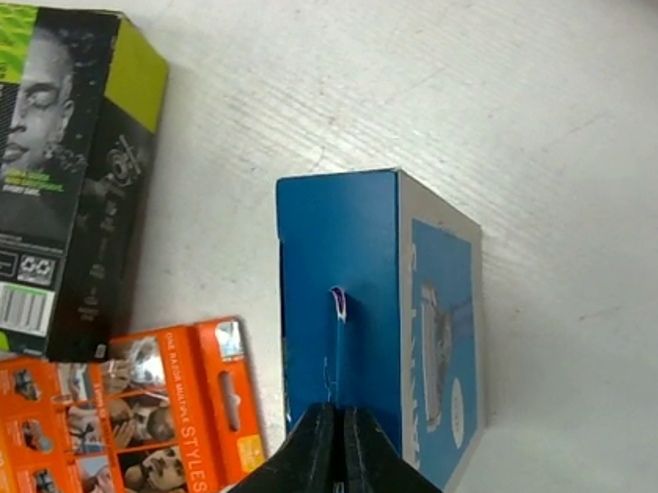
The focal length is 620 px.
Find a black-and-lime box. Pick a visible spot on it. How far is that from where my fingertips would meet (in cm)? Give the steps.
Where the fingertips would meet: at (328, 407), depth ≈ 14.9 cm
Black-and-lime box: at (35, 182), depth ≈ 31.1 cm
Ahead = object depth - fingertip depth = 31.1 - 14.9 = 16.2 cm
Right of the fingertips ≈ -15.2 cm
Down from the fingertips ≈ -9.3 cm
Straight-line distance = √(ahead² + right² + down²) = √(16.2² + (-15.2)² + (-9.3)²) = 24.1 cm
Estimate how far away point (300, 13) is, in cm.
34.6
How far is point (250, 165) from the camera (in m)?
0.358
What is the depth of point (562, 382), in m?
0.334
